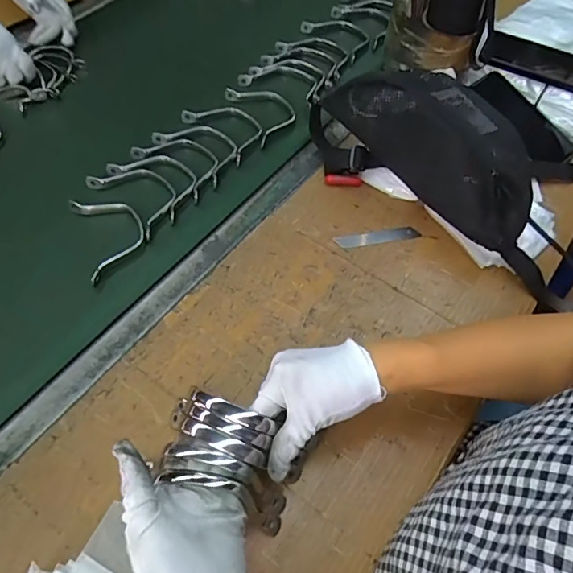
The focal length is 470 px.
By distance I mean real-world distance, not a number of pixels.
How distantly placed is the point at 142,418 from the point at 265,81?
1.734ft

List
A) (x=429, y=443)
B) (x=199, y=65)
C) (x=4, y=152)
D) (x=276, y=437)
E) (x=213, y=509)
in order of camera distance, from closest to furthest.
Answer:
(x=213, y=509), (x=276, y=437), (x=429, y=443), (x=4, y=152), (x=199, y=65)

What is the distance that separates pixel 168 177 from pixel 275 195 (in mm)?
143

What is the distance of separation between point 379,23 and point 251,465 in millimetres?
757

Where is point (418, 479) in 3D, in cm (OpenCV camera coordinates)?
(12.0, 17.4, 42.1)

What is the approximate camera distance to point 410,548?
298 millimetres

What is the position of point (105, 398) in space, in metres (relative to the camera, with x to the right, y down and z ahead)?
(-0.176, 0.110, 0.456)

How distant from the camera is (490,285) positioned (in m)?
0.54

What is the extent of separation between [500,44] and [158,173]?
535 millimetres

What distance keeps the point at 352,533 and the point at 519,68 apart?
64.9 centimetres

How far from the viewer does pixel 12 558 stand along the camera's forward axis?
0.38 m

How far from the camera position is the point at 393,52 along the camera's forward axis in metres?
0.70

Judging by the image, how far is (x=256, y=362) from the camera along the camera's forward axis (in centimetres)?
48.2

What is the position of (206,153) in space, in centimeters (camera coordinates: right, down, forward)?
(-10.8, -17.9, 63.7)

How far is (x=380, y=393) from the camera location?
37.6cm

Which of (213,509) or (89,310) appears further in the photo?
(89,310)

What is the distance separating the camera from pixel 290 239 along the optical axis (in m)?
0.57

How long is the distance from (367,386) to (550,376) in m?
0.15

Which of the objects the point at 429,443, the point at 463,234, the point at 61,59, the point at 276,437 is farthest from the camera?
the point at 61,59

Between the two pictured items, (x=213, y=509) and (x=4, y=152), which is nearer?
(x=213, y=509)

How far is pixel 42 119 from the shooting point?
2.266ft

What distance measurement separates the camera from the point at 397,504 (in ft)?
1.34

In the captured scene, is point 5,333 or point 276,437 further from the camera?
point 5,333
